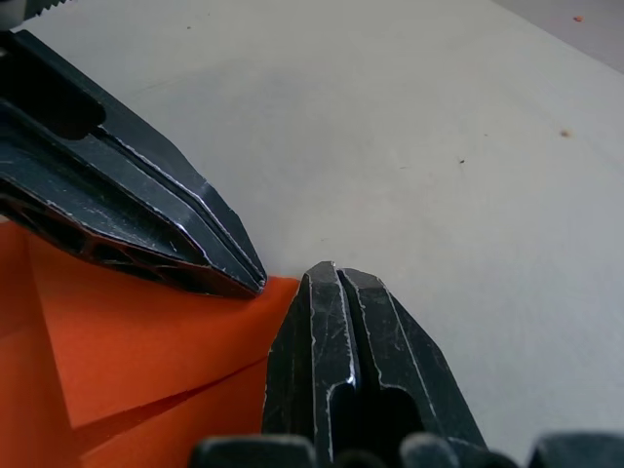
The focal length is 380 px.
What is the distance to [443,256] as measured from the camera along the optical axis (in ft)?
0.367

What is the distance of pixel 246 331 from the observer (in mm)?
98

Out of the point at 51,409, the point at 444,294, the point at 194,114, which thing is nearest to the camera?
the point at 51,409

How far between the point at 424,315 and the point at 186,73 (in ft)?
0.425

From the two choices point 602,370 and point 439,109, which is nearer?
point 602,370

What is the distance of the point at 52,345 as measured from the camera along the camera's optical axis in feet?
0.293

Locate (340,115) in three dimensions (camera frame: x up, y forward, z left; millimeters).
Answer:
(44, 144, -11)

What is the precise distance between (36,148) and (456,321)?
0.104 meters

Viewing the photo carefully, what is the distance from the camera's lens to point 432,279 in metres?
0.107

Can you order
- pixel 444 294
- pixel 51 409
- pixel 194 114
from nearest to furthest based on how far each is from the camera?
1. pixel 51 409
2. pixel 444 294
3. pixel 194 114

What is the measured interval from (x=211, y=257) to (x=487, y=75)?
14.3 cm

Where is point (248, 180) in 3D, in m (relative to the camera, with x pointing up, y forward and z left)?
(0.017, 0.126, 0.021)

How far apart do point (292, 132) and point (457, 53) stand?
0.090 metres

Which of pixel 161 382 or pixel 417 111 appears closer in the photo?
pixel 161 382

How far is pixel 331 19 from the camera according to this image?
0.179 meters

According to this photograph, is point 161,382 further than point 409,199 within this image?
No

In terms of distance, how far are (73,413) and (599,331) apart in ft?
0.424

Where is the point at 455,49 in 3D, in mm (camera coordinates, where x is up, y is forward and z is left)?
(82, 171, -65)

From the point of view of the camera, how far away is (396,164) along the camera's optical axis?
0.132m

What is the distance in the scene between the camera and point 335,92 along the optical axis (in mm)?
152

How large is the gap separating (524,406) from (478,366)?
0.041 feet

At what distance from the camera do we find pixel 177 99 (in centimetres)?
14.6

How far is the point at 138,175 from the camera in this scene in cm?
8.2
